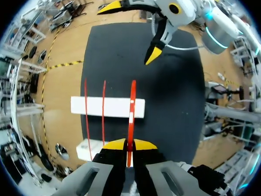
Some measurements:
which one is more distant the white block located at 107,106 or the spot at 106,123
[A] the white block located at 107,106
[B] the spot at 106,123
B
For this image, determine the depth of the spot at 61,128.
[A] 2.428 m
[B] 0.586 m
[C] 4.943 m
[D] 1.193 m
D
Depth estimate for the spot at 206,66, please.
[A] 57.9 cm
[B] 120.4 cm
B
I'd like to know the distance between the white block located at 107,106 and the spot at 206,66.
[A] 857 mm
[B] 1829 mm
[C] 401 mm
B
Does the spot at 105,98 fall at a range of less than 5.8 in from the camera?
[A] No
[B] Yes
A
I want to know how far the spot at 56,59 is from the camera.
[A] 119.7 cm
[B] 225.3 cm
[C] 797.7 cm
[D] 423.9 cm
A
